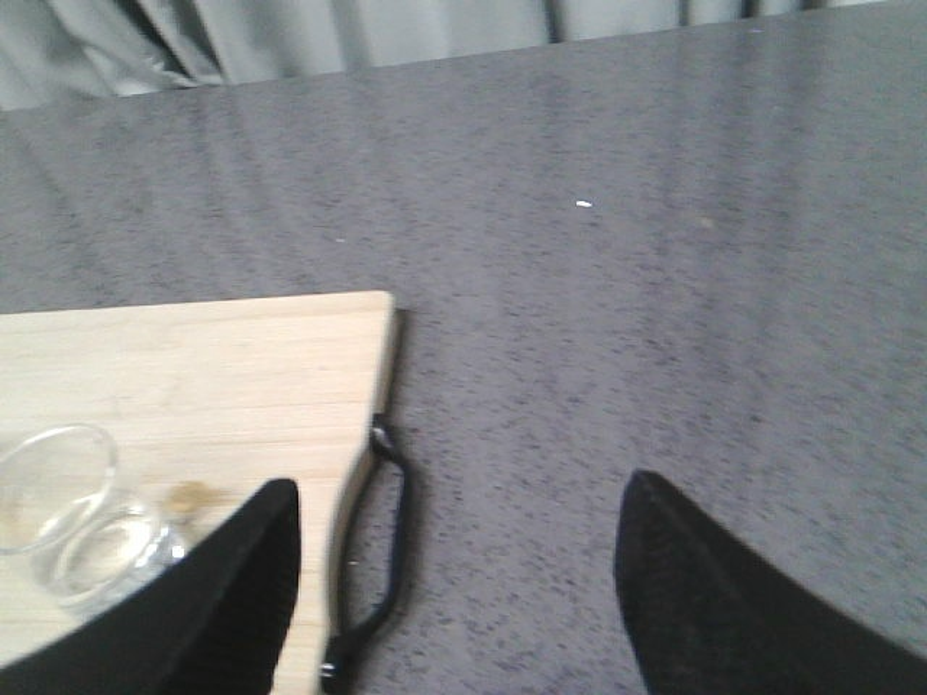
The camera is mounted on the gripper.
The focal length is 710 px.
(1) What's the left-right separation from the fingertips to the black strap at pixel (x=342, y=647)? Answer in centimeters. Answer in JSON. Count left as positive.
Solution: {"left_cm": 4.2}
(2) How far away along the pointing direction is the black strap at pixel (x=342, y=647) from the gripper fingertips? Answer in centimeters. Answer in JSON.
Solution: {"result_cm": 8.9}
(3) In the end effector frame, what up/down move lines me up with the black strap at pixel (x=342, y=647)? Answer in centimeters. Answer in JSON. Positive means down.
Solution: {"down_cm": 11.3}
